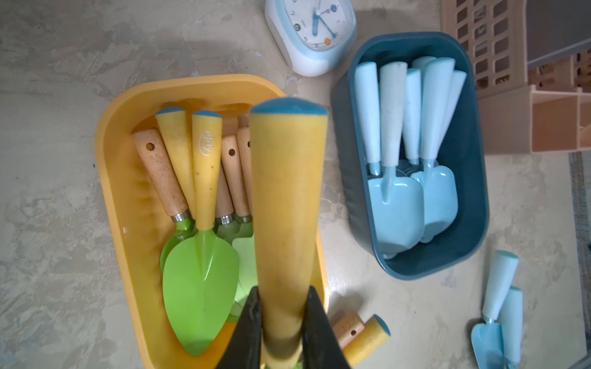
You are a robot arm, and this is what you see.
Operator: How far away from the viewer does the spot at (359, 264) sit?
Robot: About 0.279 m.
Operator: What's the camera's distance to the spot at (90, 337)?
Robot: About 0.210 m.
Operator: Does the spot at (422, 324) or the spot at (409, 221) sit farther from the camera?
Robot: The spot at (422, 324).
Operator: Camera-to-spot at (119, 150) range?
Robot: About 0.171 m.
